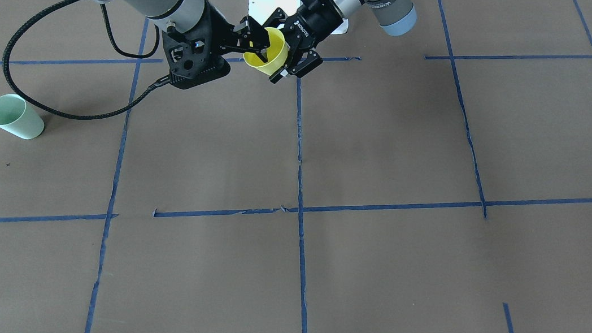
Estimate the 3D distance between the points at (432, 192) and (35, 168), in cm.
86.8
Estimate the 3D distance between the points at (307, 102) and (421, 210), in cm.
36.7
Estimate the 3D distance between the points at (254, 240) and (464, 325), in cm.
44.6
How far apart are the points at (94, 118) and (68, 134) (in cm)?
6.6
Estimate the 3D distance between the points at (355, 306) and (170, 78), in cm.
52.7
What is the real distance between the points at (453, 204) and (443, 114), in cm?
23.3
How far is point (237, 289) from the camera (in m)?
0.76
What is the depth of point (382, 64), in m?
1.01
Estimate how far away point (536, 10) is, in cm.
111.2
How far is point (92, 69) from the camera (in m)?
0.96
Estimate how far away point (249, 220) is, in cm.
82.0
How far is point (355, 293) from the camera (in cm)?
76.8
